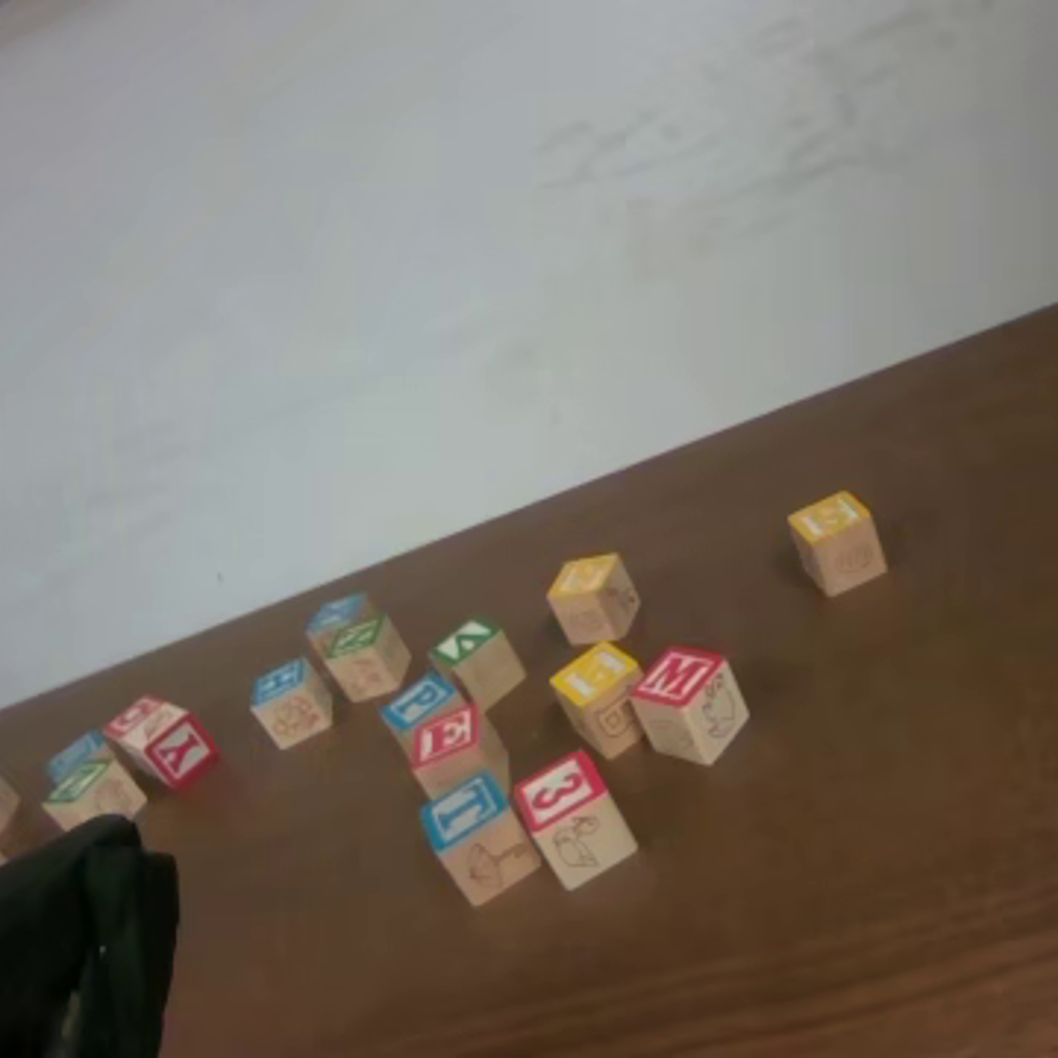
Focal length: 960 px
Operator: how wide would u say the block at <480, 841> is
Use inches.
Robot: Probably around 1.2 in.
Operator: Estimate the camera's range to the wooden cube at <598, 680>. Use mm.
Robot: It's about 389 mm away.
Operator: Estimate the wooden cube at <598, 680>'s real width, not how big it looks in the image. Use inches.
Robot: I'd say 1.3 in.
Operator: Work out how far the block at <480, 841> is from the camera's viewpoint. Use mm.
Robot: That's 342 mm.
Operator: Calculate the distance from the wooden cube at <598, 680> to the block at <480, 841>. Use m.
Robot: 0.081 m
